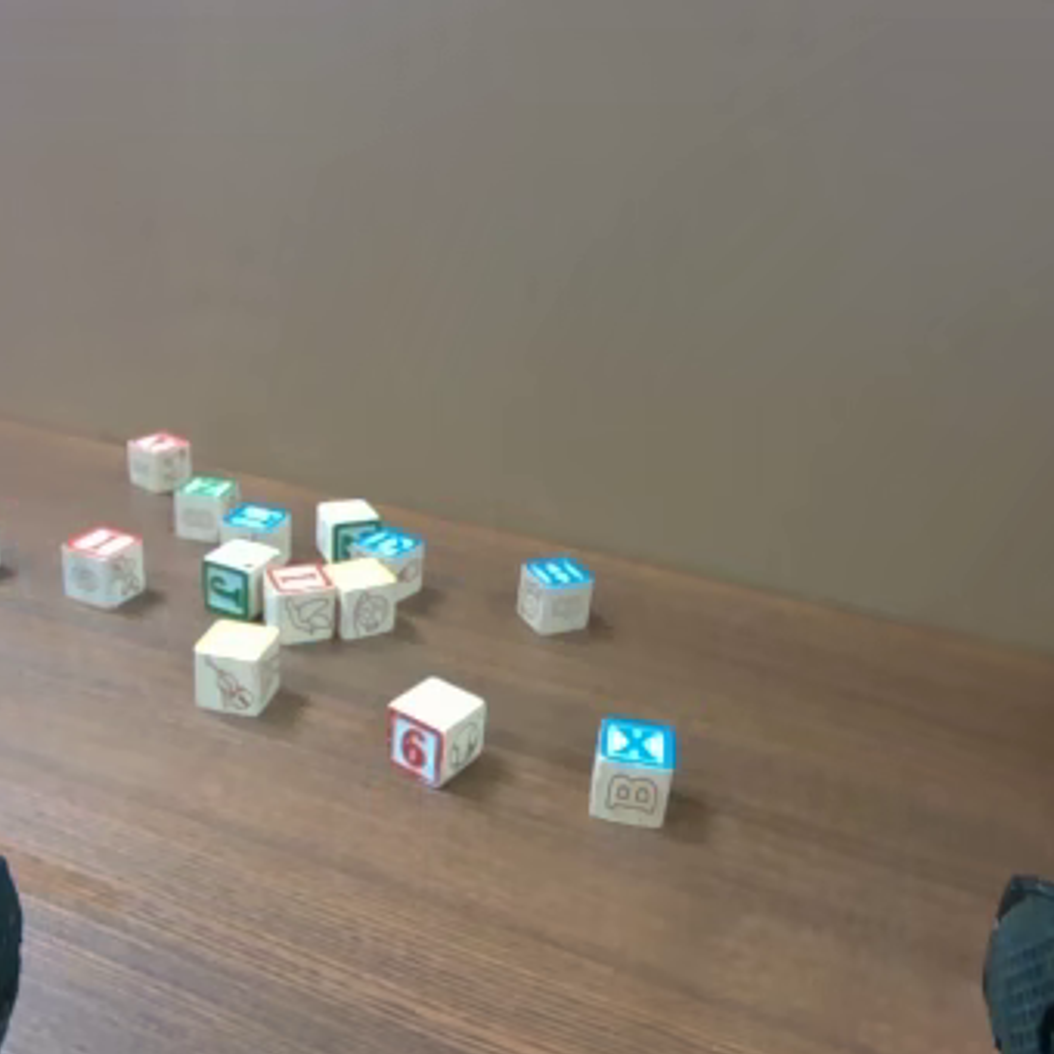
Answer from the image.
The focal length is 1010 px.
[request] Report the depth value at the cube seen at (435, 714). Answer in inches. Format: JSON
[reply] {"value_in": 16.2}
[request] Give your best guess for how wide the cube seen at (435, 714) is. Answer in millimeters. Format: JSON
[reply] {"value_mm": 37}
